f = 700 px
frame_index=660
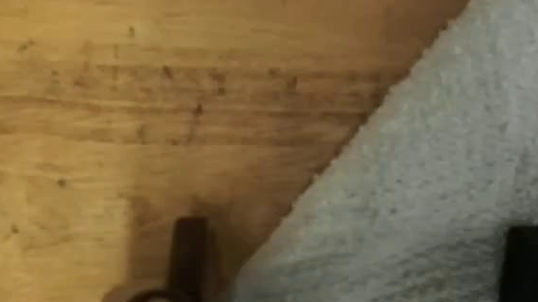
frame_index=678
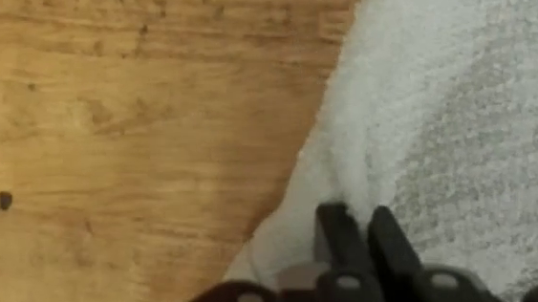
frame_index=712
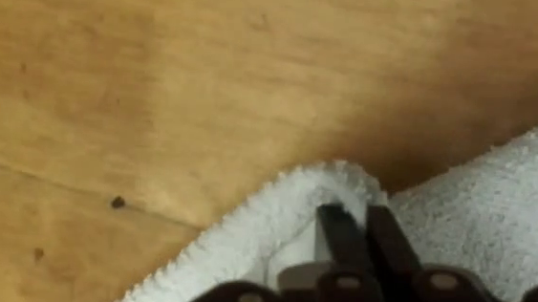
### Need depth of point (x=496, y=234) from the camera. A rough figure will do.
19 centimeters

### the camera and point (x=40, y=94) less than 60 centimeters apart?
yep

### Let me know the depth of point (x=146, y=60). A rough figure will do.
26 centimeters

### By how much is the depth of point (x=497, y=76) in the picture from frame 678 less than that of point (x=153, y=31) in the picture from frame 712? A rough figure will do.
7 centimeters

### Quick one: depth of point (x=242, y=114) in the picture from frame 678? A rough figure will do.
20 centimeters

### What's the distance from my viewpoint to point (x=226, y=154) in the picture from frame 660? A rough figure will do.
17 centimeters

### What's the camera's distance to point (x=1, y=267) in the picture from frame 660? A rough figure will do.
18 centimeters

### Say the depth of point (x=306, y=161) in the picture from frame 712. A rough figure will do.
24 centimeters

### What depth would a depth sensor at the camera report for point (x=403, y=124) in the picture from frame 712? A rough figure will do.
23 centimeters

